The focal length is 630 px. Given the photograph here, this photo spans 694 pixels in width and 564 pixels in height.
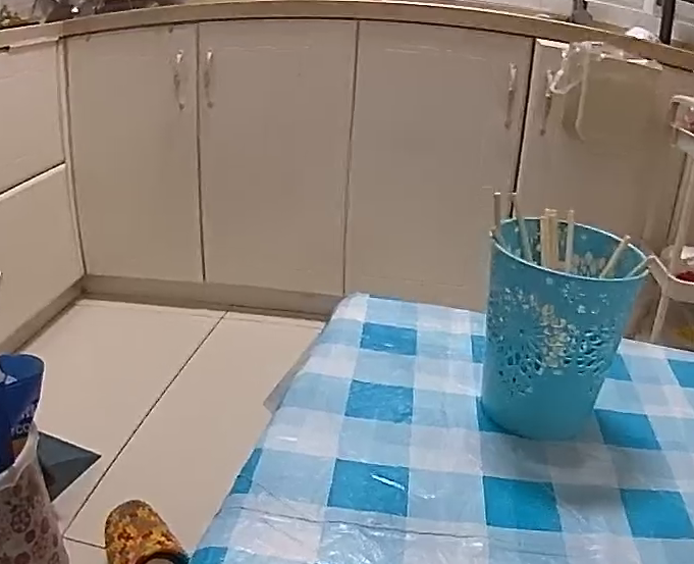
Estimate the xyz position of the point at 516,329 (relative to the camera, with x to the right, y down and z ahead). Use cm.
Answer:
(13.1, 3.5, 47.5)

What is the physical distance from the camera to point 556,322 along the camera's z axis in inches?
17.77

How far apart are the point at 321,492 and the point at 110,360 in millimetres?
1113

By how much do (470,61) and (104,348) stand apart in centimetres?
107.2

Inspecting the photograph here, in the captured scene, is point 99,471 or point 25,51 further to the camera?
point 25,51

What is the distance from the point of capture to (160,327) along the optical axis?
5.099 ft

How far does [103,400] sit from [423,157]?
87.6cm

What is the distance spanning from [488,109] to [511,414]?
961mm

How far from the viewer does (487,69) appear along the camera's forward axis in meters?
1.285

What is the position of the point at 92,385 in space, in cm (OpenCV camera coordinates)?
(-57.4, 20.9, 131.7)

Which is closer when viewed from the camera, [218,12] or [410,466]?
[410,466]

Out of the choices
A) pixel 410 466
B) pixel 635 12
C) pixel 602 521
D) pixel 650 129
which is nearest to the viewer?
pixel 602 521

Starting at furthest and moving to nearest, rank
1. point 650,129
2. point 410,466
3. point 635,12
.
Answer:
point 635,12 → point 650,129 → point 410,466

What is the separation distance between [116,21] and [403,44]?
69.1 cm

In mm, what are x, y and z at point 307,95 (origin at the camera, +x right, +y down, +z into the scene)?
(-92, -427, 1385)

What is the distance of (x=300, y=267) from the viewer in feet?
5.132

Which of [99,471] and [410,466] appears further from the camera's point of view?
[99,471]

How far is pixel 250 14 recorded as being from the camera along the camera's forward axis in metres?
1.332

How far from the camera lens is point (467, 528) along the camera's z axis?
0.403m

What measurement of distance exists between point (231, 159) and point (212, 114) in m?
0.121

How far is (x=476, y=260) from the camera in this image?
4.781 ft

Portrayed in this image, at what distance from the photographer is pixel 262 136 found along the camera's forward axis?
4.733 feet

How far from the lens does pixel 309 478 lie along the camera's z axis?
1.454 feet
